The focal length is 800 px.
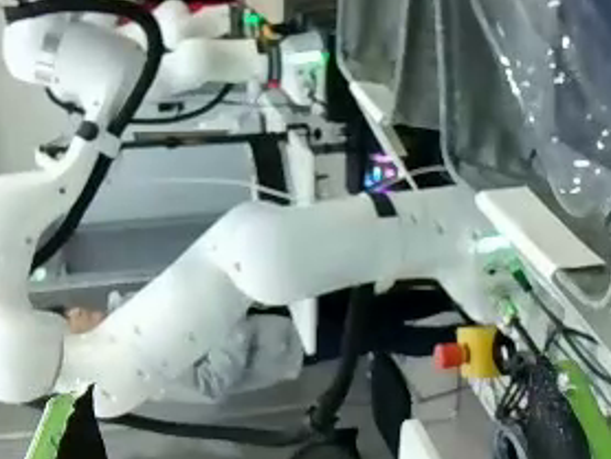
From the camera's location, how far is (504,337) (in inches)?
42.38

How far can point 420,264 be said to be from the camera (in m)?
0.972

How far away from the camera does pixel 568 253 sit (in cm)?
50.1

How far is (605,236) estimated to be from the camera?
1.733ft

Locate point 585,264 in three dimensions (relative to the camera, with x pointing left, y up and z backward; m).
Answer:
(-0.178, -0.023, -0.486)

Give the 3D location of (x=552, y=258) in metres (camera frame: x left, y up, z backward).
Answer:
(-0.158, -0.019, -0.494)

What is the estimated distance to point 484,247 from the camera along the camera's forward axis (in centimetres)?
95.6

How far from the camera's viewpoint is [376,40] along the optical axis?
0.923 m

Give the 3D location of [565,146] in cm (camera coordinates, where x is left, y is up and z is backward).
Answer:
(-20.5, 6.5, -60.4)

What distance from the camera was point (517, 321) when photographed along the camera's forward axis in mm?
982

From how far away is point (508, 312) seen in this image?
38.95 inches

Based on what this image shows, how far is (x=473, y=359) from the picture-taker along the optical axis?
1104mm
